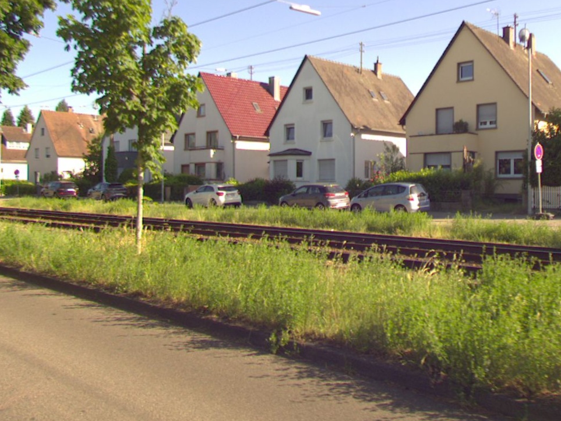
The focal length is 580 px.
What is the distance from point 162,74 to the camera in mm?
9359

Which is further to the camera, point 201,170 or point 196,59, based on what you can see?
point 201,170

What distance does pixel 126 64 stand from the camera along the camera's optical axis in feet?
29.0

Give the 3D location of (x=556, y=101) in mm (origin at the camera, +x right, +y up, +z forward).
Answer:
(17148, 6548, 33956)

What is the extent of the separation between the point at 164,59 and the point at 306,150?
34.1 metres

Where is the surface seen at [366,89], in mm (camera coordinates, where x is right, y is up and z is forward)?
(6934, 9381, 45627)

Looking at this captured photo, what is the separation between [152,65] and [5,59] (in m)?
8.03

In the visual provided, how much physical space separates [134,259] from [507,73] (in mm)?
28535

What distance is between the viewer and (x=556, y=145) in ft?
78.6

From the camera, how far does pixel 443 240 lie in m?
14.8

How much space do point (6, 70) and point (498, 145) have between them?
24.7m

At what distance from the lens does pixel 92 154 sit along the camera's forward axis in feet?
237

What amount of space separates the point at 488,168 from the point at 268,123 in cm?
2655

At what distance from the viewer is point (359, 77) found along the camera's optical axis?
46120mm

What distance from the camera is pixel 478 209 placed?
87.9 feet

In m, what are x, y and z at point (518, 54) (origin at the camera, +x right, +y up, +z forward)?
(15.91, 10.08, 36.73)

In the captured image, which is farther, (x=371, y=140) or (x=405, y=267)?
(x=371, y=140)

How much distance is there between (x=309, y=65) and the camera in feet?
140

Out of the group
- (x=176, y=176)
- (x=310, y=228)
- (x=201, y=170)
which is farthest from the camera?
(x=176, y=176)

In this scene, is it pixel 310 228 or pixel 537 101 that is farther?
pixel 537 101

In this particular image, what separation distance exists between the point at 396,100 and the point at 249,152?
1349cm

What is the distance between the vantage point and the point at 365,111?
42.8m

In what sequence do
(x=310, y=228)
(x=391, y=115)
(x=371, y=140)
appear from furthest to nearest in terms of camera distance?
(x=391, y=115), (x=371, y=140), (x=310, y=228)
